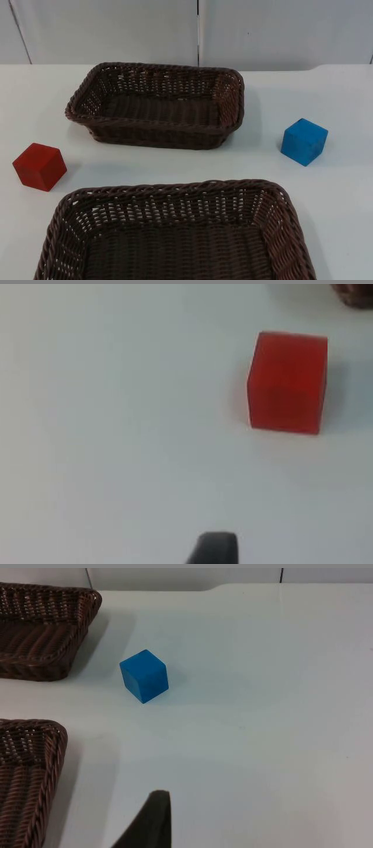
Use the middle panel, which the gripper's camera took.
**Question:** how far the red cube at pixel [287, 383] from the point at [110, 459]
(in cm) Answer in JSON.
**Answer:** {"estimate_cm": 13.5}

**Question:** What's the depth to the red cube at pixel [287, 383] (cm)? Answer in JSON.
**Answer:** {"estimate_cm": 45.9}

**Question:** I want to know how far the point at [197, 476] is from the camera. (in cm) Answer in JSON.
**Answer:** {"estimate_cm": 48.4}

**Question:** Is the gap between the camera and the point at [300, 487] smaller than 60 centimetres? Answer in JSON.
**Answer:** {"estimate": true}

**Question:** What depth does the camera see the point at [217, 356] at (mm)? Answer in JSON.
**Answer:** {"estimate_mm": 547}

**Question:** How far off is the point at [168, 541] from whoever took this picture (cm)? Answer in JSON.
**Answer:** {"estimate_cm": 45.9}

